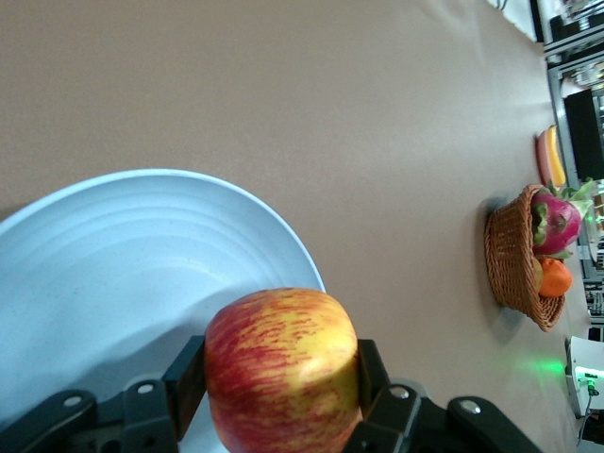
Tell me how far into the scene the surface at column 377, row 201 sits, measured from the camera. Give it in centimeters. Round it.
35
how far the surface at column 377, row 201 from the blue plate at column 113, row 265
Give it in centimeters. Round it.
25
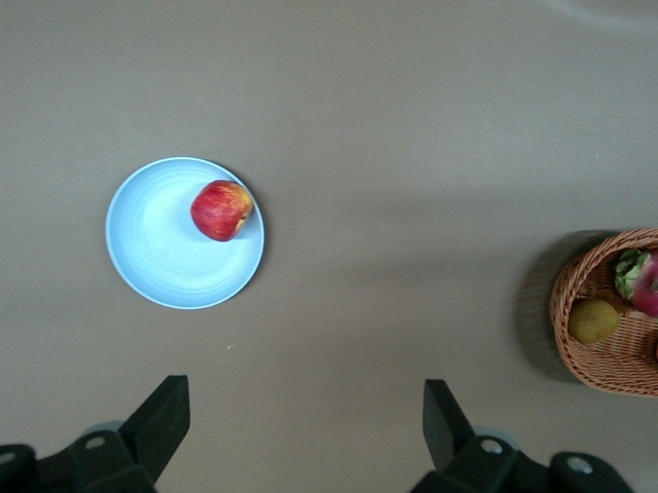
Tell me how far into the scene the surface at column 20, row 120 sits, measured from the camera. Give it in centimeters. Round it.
50
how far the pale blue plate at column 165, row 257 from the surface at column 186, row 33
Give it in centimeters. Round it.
29
